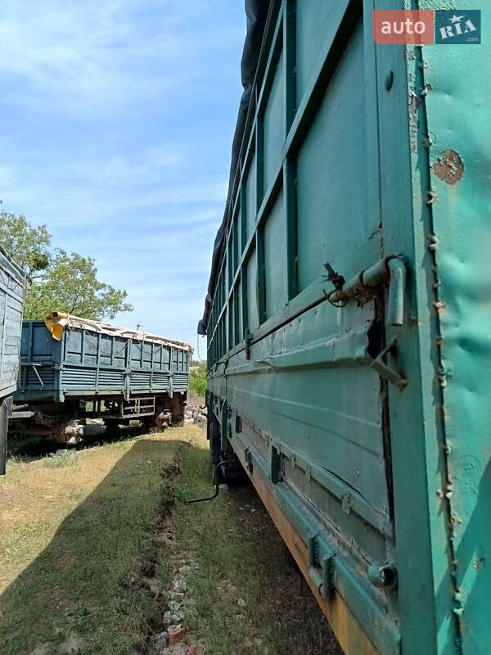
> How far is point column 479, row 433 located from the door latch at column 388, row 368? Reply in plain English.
Just about 0.30 meters.
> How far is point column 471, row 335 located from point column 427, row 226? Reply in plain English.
Just about 0.32 meters.
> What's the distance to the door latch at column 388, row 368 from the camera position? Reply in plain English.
About 1.52 meters.
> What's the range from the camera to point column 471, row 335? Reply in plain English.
Close to 1.51 meters.
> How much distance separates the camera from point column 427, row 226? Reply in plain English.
Depth: 1.51 meters.
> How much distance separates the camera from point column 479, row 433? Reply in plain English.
1.49 meters, roughly.
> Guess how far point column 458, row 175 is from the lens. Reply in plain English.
Roughly 1.54 meters from the viewpoint.
